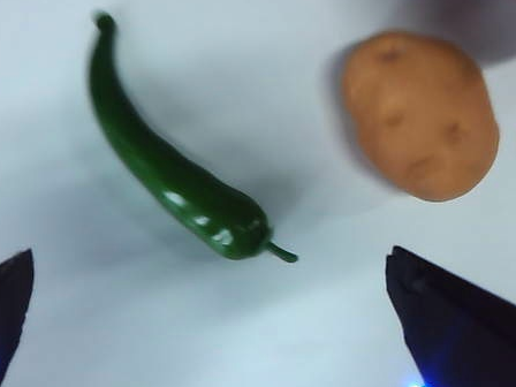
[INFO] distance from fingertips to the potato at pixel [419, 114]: 15.1 cm
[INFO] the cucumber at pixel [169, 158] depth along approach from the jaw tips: 12.1 cm
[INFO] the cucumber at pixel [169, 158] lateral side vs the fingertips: Left
